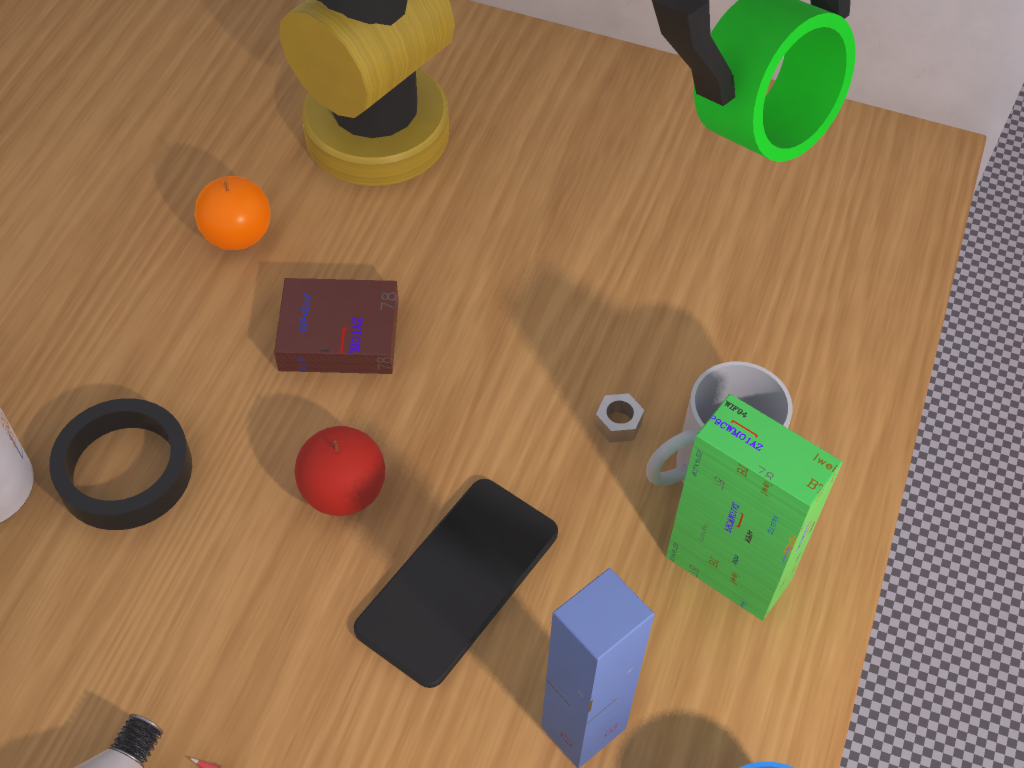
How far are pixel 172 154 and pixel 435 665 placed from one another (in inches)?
20.98

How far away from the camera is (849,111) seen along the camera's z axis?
4.047 ft

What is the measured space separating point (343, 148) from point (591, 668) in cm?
56.4

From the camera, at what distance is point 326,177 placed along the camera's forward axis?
1.179 m

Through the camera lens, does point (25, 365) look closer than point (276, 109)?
Yes

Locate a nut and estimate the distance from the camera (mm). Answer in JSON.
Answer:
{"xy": [623, 407], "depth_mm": 1044}

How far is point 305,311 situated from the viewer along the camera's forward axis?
1.066 meters

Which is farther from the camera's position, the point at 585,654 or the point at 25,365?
the point at 25,365

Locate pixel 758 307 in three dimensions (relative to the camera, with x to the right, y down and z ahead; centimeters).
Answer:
(20.1, -6.2, 110.9)

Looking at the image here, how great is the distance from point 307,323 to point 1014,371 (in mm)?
1525

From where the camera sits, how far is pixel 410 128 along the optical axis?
3.823ft

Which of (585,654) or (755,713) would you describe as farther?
(755,713)

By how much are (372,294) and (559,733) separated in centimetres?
38.1

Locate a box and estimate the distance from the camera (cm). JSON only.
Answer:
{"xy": [337, 326], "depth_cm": 105.8}

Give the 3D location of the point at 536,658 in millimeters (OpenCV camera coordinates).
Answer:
(17, 189, 939)

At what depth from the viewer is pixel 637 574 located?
38.39 inches

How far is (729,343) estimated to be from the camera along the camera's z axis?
1.089 meters

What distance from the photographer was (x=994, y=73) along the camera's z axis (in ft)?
3.819

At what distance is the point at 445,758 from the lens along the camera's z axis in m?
0.899
